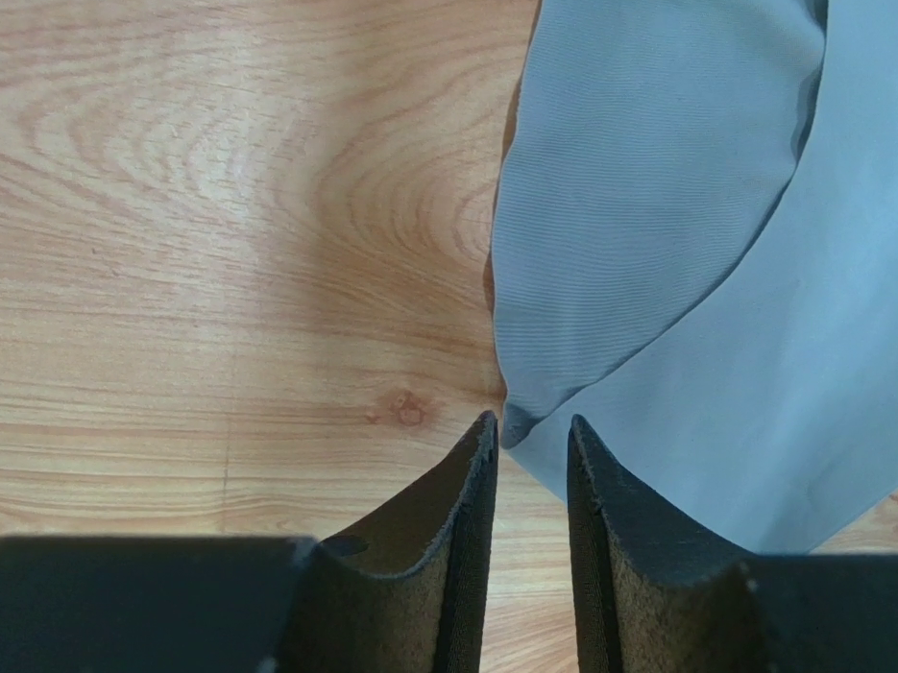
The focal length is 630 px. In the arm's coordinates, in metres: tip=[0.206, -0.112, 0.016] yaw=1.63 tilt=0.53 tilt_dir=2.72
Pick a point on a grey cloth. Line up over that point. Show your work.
Grey cloth: pixel (784, 360)
Spot straight below the gripper: (520, 404)
Gap right in the image ≈ 0.077 m
Gap up in the image ≈ 0.003 m
Image right, in the arm's axes = (cos(yaw), sin(yaw)) = (cos(1.63), sin(1.63)) = (-0.059, 0.998)
Image up, in the arm's axes = (-sin(yaw), cos(yaw)) = (-0.998, -0.059)
Move = gap right × image right + gap up × image up = 0.077 × (-0.059, 0.998) + 0.003 × (-0.998, -0.059) = (-0.008, 0.077) m
Target = tip + move = (0.206, -0.112) + (-0.008, 0.077) = (0.198, -0.035) m
Distance to move = √((-0.008)² + 0.077²) = 0.077 m
Lined up before the move (within 0.02 m)? 0.077 ≥ 0.02, so no
